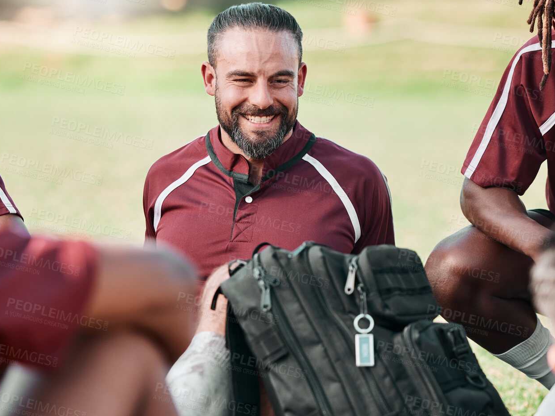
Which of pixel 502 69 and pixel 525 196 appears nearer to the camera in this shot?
pixel 525 196

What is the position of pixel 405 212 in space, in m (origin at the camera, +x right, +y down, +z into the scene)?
(1.20, 0.04, 7.11)

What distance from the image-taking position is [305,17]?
2117cm

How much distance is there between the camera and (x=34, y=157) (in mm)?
10221

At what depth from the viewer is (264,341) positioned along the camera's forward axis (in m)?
1.91

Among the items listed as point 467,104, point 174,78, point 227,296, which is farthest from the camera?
point 174,78

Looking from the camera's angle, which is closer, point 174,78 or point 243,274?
point 243,274

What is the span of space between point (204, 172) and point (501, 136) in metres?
1.17

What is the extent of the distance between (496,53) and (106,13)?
1136 centimetres

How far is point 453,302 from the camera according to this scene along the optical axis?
9.62 feet

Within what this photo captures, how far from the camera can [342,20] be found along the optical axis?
69.1ft

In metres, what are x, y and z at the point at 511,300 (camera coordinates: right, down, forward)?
(0.90, 0.36, 2.92)

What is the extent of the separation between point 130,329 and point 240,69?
5.05ft

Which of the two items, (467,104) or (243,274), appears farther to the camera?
(467,104)

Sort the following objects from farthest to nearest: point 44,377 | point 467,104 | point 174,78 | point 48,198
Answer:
point 174,78 → point 467,104 → point 48,198 → point 44,377

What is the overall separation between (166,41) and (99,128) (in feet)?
26.8

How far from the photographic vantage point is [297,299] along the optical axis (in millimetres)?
1955

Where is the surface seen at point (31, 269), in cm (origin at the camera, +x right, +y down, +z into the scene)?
(-44, 11, 133)

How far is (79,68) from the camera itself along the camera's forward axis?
20075 millimetres

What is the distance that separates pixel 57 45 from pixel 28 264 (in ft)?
69.8

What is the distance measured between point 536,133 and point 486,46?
1684 centimetres

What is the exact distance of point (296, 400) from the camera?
1868 mm

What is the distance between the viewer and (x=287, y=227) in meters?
2.77
